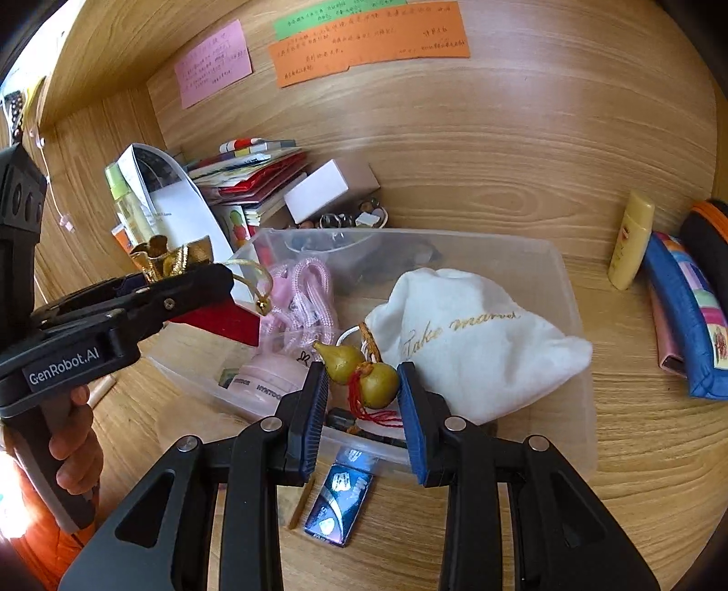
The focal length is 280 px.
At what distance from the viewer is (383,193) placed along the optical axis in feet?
0.943

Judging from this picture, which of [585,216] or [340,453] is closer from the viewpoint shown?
[340,453]

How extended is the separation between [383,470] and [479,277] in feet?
0.350

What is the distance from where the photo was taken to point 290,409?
84mm

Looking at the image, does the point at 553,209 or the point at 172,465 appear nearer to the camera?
the point at 172,465

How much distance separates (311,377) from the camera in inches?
3.95

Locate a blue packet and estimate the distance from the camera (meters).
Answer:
(341,505), 0.126 meters

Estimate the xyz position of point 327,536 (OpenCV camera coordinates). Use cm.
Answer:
(-1.7, 12.7, 11.3)

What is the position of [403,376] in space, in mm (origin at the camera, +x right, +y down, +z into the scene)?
(16, 28, 103)

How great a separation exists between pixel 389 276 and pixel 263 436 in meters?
0.180

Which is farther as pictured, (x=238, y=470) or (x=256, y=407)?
(x=256, y=407)

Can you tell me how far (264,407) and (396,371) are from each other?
6.0cm

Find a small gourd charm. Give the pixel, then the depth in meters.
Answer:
[364, 371], 0.103 meters

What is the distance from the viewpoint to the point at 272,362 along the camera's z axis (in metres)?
0.141

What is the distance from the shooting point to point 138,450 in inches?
6.62

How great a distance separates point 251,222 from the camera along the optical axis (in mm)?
246

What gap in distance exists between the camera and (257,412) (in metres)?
0.111

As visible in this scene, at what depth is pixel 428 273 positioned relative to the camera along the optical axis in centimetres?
12.7

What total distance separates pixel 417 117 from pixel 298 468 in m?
0.277
